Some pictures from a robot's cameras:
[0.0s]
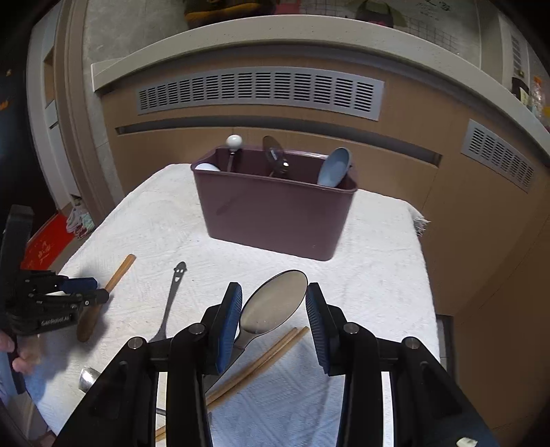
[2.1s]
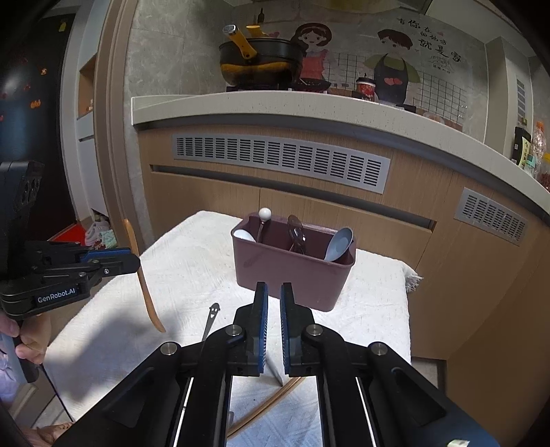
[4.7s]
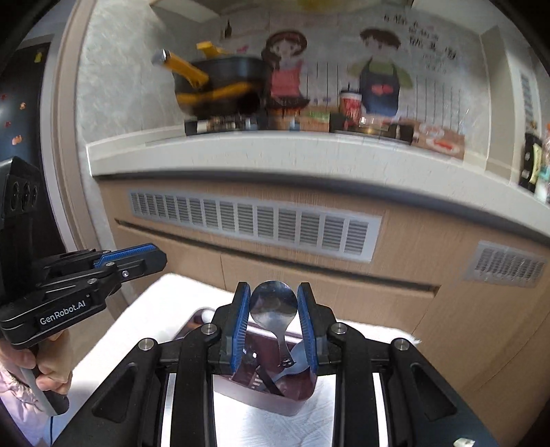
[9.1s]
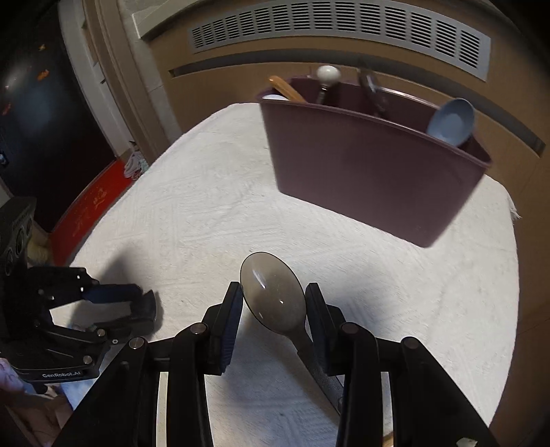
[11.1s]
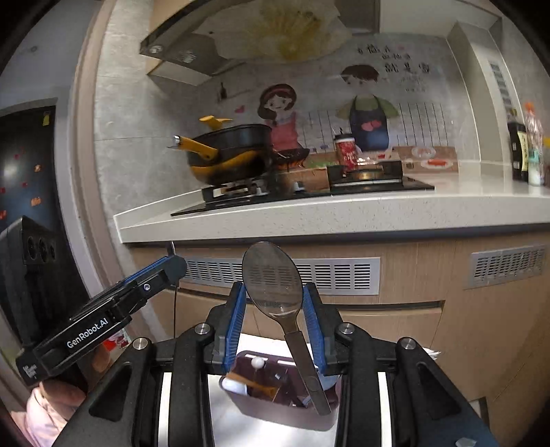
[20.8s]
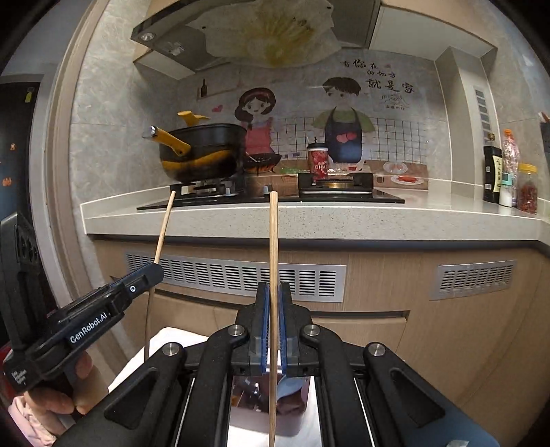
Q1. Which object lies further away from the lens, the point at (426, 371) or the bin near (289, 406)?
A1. The point at (426, 371).

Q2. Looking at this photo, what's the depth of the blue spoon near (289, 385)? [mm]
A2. Somewhere near 260 mm.

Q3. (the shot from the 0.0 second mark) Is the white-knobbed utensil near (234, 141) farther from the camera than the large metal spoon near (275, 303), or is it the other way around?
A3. The white-knobbed utensil is further.

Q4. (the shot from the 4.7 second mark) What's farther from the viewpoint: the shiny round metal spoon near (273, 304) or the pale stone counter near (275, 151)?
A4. The pale stone counter lies farther out.

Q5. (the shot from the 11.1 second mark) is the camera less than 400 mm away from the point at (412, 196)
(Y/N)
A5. Y

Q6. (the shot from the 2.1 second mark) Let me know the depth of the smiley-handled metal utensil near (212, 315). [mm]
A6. Somewhere near 307 mm.

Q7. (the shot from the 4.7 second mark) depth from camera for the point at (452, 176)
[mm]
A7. Roughly 195 mm from the viewpoint.

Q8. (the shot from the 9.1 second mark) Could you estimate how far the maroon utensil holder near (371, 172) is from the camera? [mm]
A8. The maroon utensil holder near (371, 172) sits about 131 mm away.

